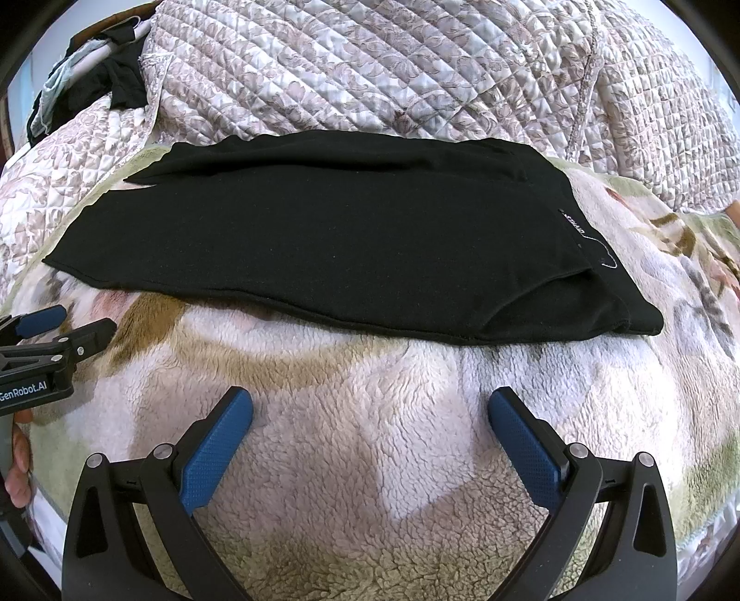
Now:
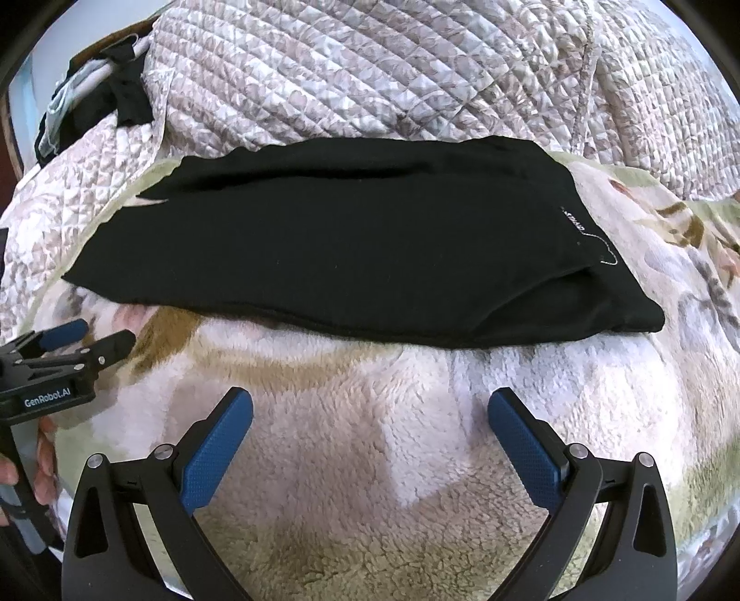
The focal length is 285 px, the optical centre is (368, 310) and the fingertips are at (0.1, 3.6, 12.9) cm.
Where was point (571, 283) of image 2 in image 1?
[571, 285]
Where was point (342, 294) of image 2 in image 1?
[343, 284]
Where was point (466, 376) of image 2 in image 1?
[475, 376]
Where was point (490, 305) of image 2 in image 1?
[498, 302]
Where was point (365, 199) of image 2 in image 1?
[364, 190]
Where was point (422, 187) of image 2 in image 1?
[421, 183]
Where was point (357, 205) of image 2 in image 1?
[355, 196]
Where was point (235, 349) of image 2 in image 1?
[223, 341]
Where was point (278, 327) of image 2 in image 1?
[271, 318]
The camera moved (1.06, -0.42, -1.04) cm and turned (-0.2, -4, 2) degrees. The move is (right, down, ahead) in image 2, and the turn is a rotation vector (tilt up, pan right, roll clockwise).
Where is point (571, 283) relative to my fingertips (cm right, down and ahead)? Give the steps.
Same point in image 1: (571, 285)
Lens distortion: too large to triangulate
Depth ≈ 14.2 cm
Right of the camera ≈ 12.4 cm
Down from the camera ≈ -1.7 cm
From the fingertips = (right, down, depth) - fingertips = (12.4, -1.7, 14.2) - (0.1, 3.6, 12.9) = (12.3, -5.3, 1.3) cm
Would the fingertips close on that exact spot? no
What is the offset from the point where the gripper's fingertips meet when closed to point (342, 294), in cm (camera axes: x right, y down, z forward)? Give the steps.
Same point in image 1: (343, 284)
Lens distortion: small
Without the rotation = (343, 284) rotated by (0.2, 4, -2) degrees = (362, 284)
Parallax in x = 362 - 342 = 20 px
Pixels from centre = 362 - 368 = -6 px
Depth = (focal length × move right - pixels from centre × move ahead) / parallax = (285 × 1.06 - (-6) × (-1.04)) / 20 = (302.1 - 6.24) / 20 = 295.86 / 20 = 14.8 cm
Right of the camera = (x - centre x) × depth / focal length = (342 - 368) × 14.8 / 285 = -1.4 cm
Down from the camera = (y - centre y) × depth / focal length = (294 - 310) × 14.8 / 285 = -0.8 cm
From the fingertips = (right, down, depth) - fingertips = (-1.4, -0.8, 14.8) - (0.1, 3.6, 12.9) = (-1.5, -4.4, 1.9) cm
Would the fingertips close on that exact spot? no
